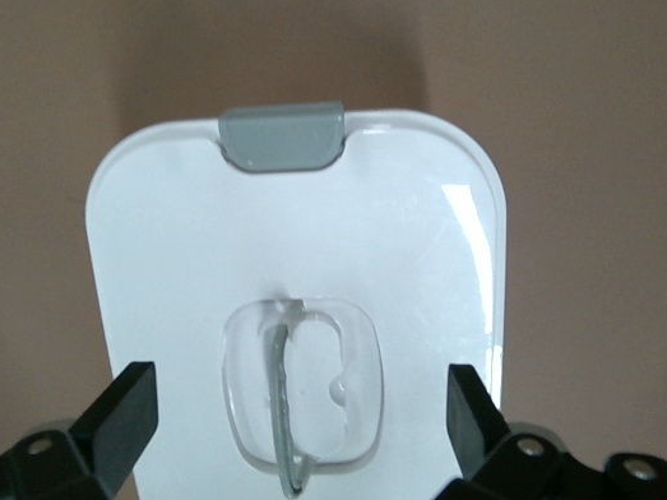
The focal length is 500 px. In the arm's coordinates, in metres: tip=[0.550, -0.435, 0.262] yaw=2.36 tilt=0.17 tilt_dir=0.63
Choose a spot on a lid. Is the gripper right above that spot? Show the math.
Lid: pixel (299, 258)
Going straight down, the gripper lands at: (319, 263)
Error right in the picture ~ -0.011 m
Error up in the picture ~ 0.003 m
Picture right, in the arm's axes = (cos(yaw), sin(yaw)) = (cos(2.36), sin(2.36)) = (-0.710, 0.704)
Picture up, in the arm's axes = (-sin(yaw), cos(yaw)) = (-0.704, -0.710)
Move = error right * picture right + error up * picture up = -0.011 * (-0.710, 0.704) + 0.003 * (-0.704, -0.710) = (0.006, -0.010) m
Goal = tip + move = (0.550, -0.435) + (0.006, -0.010) = (0.556, -0.445) m
Distance to move = sqrt(0.006**2 + (-0.010)**2) = 0.012 m
Lined up (within 0.02 m)? 0.012 < 0.02, so yes
